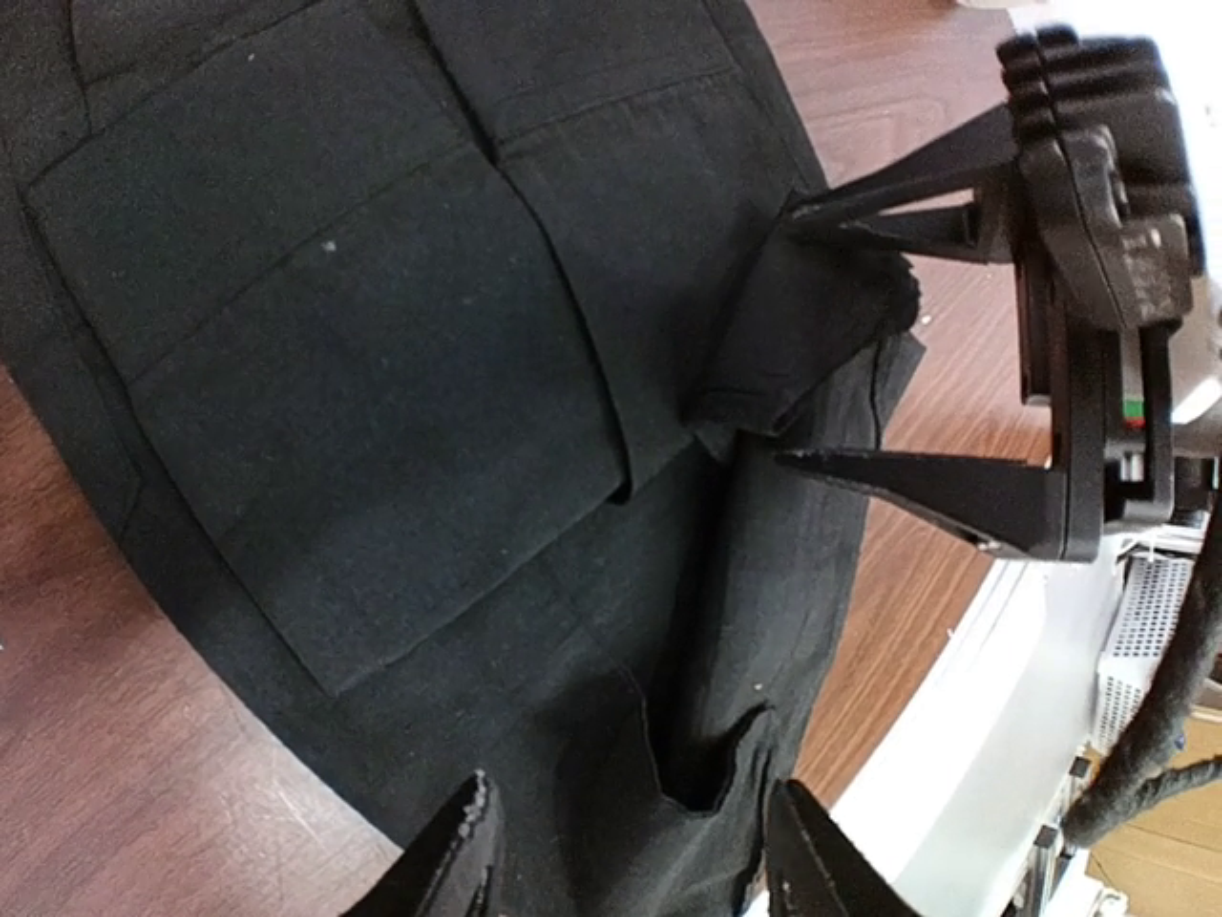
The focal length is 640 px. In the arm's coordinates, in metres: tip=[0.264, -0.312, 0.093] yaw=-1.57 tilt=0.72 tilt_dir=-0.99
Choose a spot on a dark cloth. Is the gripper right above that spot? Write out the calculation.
Dark cloth: pixel (405, 304)
Where the gripper would land: (448, 664)
Error right in the picture ~ -0.013 m
Error up in the picture ~ 0.090 m
Picture right, in the arm's axes = (cos(yaw), sin(yaw)) = (cos(-1.57), sin(-1.57)) = (0.001, -1.000)
Picture up, in the arm's axes = (-sin(yaw), cos(yaw)) = (1.000, 0.001)
Move = error right * picture right + error up * picture up = -0.013 * (0.001, -1.000) + 0.090 * (1.000, 0.001) = (0.090, 0.013) m
Goal = tip + move = (0.264, -0.312) + (0.090, 0.013) = (0.354, -0.299) m
Length of the move = sqrt(0.090**2 + 0.013**2) = 0.091 m
Lined up (within 0.02 m)? 0.091 >= 0.02, so no
